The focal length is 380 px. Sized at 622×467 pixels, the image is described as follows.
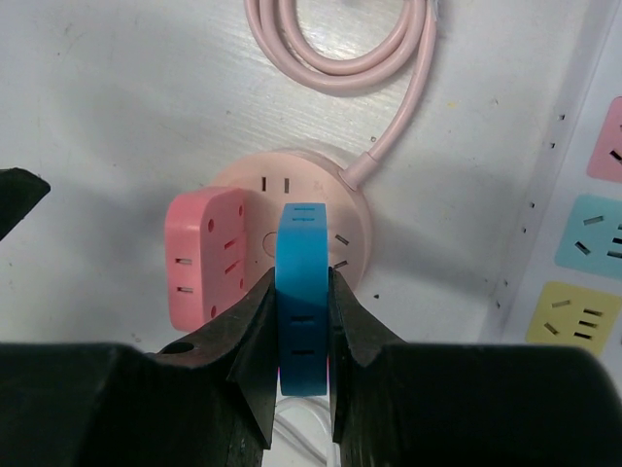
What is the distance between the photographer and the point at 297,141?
0.727 ft

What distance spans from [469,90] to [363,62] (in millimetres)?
56

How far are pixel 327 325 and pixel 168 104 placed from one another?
200 mm

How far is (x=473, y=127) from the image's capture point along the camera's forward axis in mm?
199

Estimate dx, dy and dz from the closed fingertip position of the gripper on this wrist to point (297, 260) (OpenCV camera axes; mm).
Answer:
(-1, -10, -34)

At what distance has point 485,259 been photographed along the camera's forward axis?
0.21 meters

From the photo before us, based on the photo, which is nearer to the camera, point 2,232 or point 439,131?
point 2,232

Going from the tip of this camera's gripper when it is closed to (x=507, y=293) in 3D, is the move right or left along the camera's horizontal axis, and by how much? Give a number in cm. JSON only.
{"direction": "right", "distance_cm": 10.1}

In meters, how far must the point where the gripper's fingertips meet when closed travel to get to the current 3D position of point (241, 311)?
0.05

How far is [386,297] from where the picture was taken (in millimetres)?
231

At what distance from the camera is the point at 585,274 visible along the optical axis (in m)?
0.17

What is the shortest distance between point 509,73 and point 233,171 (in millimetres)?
149

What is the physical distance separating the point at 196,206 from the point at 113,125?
0.454ft

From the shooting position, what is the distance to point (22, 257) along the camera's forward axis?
0.957ft

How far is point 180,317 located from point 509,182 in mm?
176

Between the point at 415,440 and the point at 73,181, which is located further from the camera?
the point at 73,181

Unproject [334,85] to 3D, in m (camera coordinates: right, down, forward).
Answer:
(0.009, -0.078, 0.204)

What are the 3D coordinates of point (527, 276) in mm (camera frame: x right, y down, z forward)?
(99, 22, 181)

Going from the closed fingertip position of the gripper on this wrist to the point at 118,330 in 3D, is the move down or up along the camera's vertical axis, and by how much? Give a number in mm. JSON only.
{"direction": "down", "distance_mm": 56}

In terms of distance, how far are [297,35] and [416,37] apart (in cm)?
6.2

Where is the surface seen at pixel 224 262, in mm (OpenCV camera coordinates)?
(-44, 14, 178)

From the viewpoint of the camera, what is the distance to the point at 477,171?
0.20 meters

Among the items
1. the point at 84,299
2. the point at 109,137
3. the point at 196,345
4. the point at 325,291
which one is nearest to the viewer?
the point at 196,345

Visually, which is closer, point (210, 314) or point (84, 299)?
point (210, 314)

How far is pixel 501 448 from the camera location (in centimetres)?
2.9

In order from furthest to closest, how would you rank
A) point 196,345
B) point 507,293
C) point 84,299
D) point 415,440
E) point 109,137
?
point 84,299 > point 109,137 > point 507,293 > point 196,345 > point 415,440

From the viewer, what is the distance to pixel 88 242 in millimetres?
274
